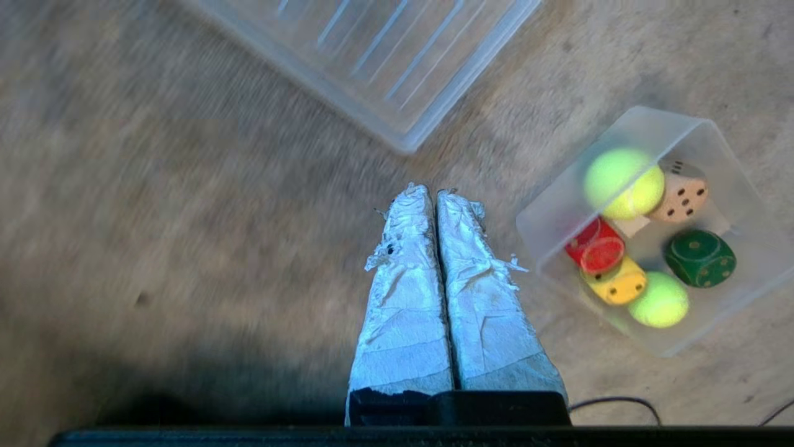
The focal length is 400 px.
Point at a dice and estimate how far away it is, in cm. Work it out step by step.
Pixel: (700, 257)
Edges: (679, 233), (721, 282)
Span in pixels = sqrt((721 - 679)^2 + (282 - 233)^2) = 65 px
Real span ≈ 6.9 cm
Depth = focal length * real span / span in pixels = 400 * 6.9 / 65 = 42.5 cm
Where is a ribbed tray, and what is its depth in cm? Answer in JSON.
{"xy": [397, 69], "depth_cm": 31.7}
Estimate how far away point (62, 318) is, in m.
0.398
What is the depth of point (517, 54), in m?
0.328
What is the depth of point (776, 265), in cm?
43.7
